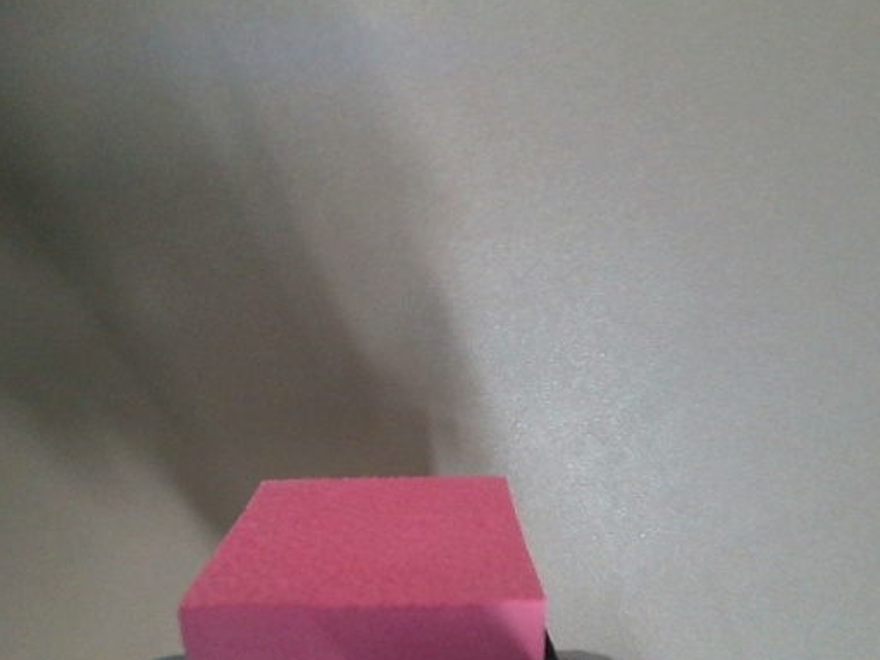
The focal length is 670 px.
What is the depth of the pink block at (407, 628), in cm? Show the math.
Actual span ≈ 5.7 cm
Edges: (181, 628), (543, 628)
Span in the image = 543 - 181 = 362 px
Depth = focal length · actual span / span in the image = 670 · 5.7 / 362 = 10.5 cm
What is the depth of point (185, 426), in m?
0.202
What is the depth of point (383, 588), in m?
0.107
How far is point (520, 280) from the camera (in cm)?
19.8
